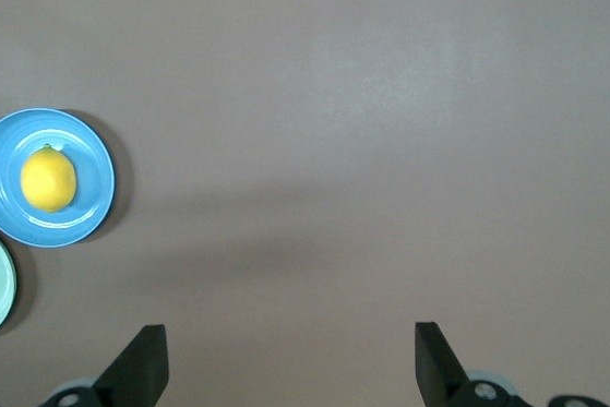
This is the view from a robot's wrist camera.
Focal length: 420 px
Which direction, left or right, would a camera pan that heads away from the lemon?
right
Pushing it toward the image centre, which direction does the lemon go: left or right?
right
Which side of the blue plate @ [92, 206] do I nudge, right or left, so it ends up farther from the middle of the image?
right
